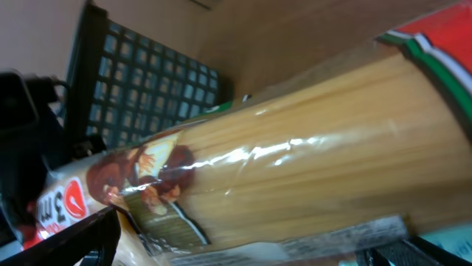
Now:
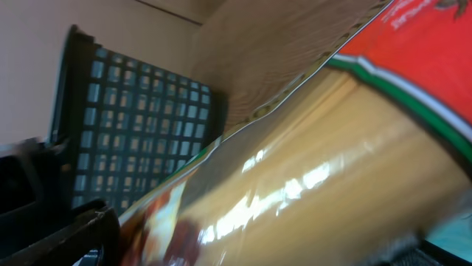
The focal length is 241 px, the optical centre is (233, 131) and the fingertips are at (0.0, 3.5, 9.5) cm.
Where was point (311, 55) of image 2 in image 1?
[329, 47]
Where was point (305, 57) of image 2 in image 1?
[322, 50]
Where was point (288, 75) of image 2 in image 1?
[300, 68]
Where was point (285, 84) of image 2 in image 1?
[296, 74]
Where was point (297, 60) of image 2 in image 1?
[313, 53]
